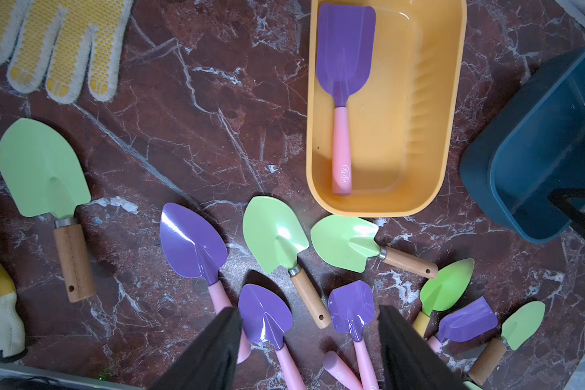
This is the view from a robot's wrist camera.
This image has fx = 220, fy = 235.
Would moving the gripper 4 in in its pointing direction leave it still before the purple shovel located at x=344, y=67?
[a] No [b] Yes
b
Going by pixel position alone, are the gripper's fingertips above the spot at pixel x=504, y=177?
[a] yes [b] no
b
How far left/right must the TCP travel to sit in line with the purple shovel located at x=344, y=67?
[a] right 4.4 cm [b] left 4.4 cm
a
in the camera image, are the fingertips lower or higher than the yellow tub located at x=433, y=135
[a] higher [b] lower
b
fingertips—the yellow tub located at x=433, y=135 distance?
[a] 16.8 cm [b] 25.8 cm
b
